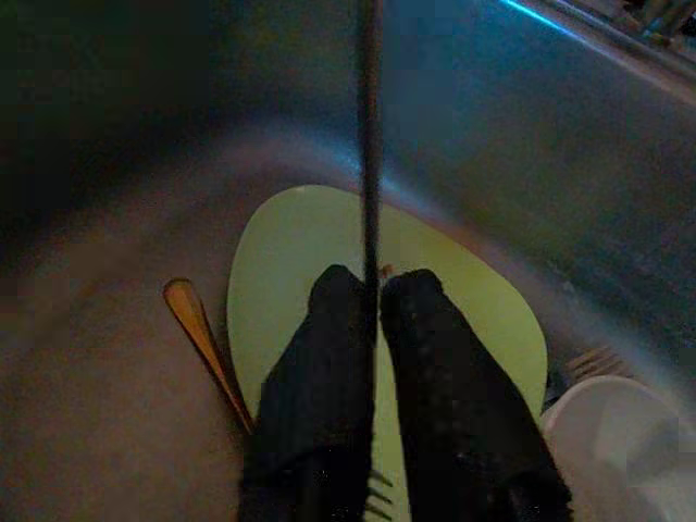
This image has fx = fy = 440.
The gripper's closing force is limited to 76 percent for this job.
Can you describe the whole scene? A gripper with two dark fingers reaches down into a dim metal sink. A yellow-green plate lies beneath the fingers, with a golden-brown utensil handle to its left and a whitish round dish to its right. Fork tines show near the dish and at the bottom edge, and a thin dark vertical line crosses the view from the top.
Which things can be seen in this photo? A yellow-green plate, a golden-brown utensil handle, fork tines, a whitish round dish, a thin dark vertical line, two dark gripper fingers and a metal sink.
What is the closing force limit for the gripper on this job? 76 percent
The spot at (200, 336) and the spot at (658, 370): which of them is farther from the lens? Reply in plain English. Of the spot at (200, 336) and the spot at (658, 370), the more distant from the viewpoint is the spot at (658, 370).
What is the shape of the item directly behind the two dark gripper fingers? A rounded, uneven oval
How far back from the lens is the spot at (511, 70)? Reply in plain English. The spot at (511, 70) is at a depth of 27.1 centimeters.
